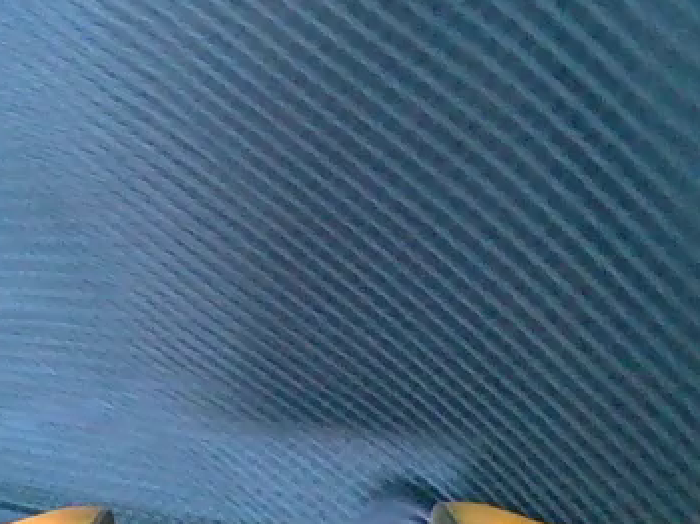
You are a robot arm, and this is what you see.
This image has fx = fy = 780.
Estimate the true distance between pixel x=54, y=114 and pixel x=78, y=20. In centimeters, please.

About 1.3 centimeters, straight-line.

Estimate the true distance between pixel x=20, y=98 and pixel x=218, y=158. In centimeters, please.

About 3.3 centimeters, straight-line.

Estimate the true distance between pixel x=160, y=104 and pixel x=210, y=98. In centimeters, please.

About 0.7 centimeters, straight-line.

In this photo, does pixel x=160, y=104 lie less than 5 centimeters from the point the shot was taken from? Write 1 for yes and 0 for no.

0

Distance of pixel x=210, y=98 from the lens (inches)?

Roughly 3.5 inches.

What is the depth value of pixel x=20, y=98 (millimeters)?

Approximately 102 millimeters.

